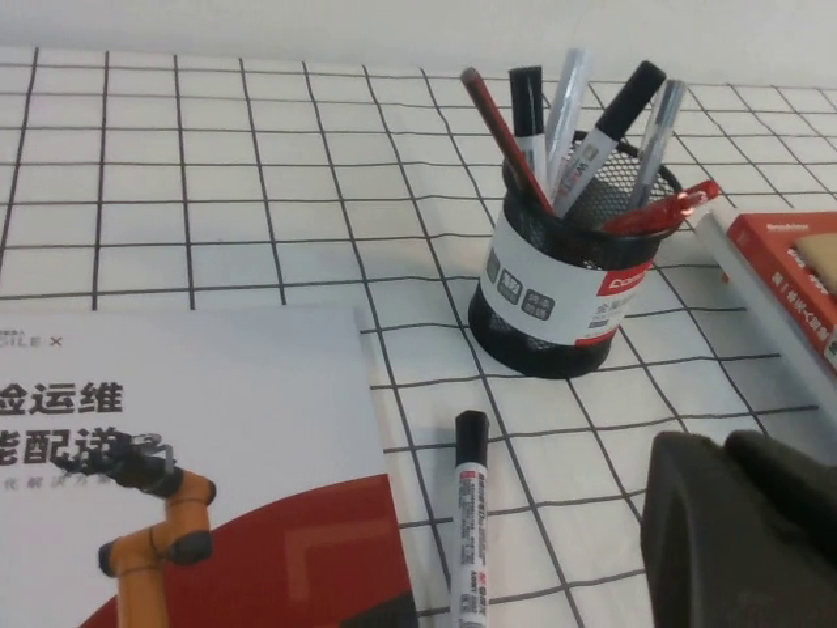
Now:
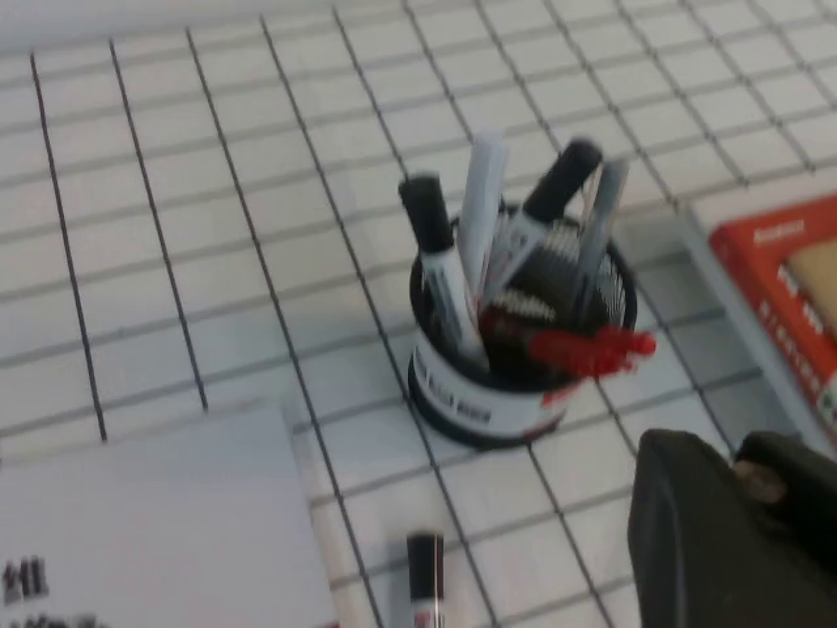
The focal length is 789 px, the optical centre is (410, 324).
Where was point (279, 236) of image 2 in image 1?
[361, 199]
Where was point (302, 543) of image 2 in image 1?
[361, 409]
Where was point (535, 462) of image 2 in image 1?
[573, 390]
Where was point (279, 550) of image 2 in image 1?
[339, 410]
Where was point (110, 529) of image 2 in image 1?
[192, 370]
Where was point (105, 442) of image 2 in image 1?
[193, 310]
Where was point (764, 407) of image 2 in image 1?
[778, 383]
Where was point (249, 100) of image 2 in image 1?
[346, 112]
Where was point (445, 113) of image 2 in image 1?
hidden
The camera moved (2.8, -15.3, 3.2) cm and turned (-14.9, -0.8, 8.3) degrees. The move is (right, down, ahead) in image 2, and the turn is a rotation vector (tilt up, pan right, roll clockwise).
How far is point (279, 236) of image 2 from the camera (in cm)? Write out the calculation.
Same point in image 1: (361, 199)
Lens distortion: small
Without the rotation = (361, 199) rotated by (14.9, 0.8, -8.3) degrees = (334, -16)
Disparity in y = -16 - 236 = -252 px
Pixels from centre = -16 - 324 = -340 px
Depth = (focal length × move down - pixels from centre × move ahead) / disparity = (789 × (-15.3) - (-340) × 3.2) / (-252) = (-12071.7 - (-1088)) / (-252) = -10983.7 / (-252) = 43.6 cm
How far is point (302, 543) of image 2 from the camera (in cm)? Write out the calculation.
Same point in image 1: (361, 409)
Lens distortion: small
Without the rotation = (361, 409) rotated by (14.9, 0.8, -8.3) degrees = (370, 209)
Disparity in y = 209 - 543 = -334 px
Pixels from centre = 209 - 324 = -115 px
Depth = (focal length × move down - pixels from centre × move ahead) / disparity = (789 × (-15.3) - (-115) × 3.2) / (-334) = (-12071.7 - (-368)) / (-334) = -11703.7 / (-334) = 35.0 cm
